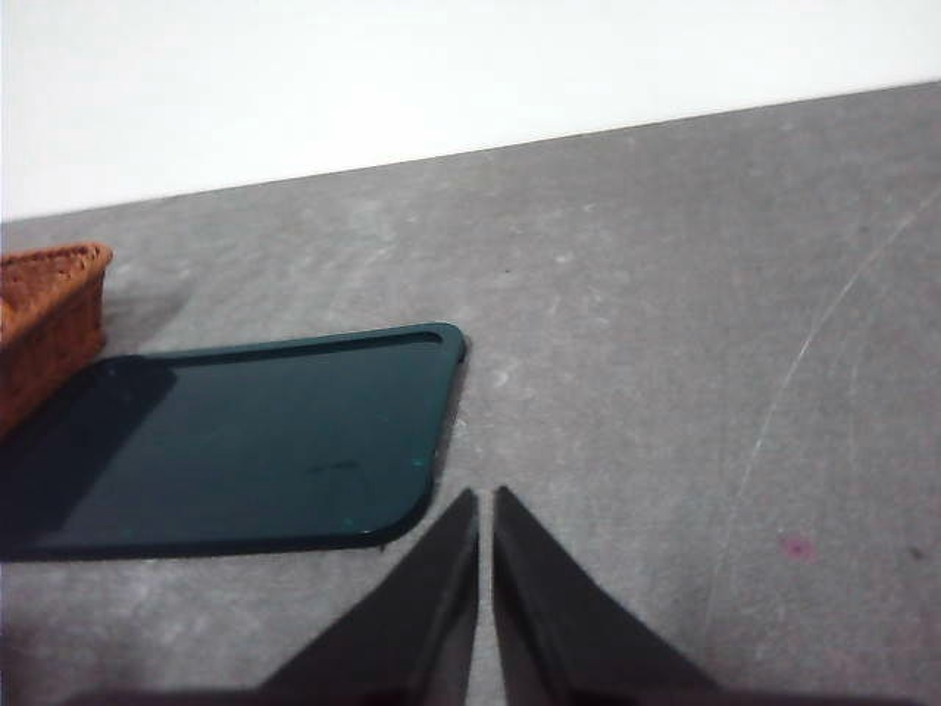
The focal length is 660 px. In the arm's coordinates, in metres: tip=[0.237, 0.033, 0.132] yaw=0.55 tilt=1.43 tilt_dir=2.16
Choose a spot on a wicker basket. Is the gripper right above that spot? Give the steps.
Wicker basket: at (34, 349)
Spot straight below the gripper: below the picture
Offset right in the picture ≈ -0.300 m
Offset up in the picture ≈ 0.268 m
Picture right, in the arm's axes = (cos(yaw), sin(yaw)) = (cos(0.55), sin(0.55)) = (0.853, 0.523)
Picture up, in the arm's axes = (-sin(yaw), cos(yaw)) = (-0.523, 0.853)
Move = offset right * picture right + offset up * picture up = -0.300 * (0.853, 0.523) + 0.268 * (-0.523, 0.853) = (-0.396, 0.072) m
Target = tip + move = (0.237, 0.033) + (-0.396, 0.072) = (-0.159, 0.105) m
Length of the move = sqrt((-0.396)^2 + 0.072^2) = 0.402 m
Lined up (within 0.02 m)? 0.402 >= 0.02, so no
